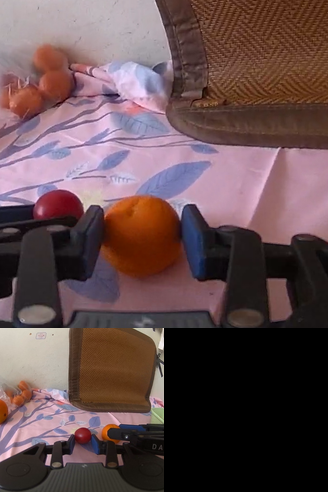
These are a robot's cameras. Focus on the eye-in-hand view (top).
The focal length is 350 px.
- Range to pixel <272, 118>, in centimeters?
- Roughly 25.1 cm from the viewpoint.
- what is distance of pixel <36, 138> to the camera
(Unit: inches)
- Depth: 13.0 in.
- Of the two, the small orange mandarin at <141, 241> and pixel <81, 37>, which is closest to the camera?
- The small orange mandarin at <141, 241> sits closer.
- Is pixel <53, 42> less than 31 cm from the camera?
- no
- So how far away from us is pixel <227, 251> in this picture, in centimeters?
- 9.9 cm or so.
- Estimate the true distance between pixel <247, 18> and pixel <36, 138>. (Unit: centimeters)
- The distance is about 22.8 cm.
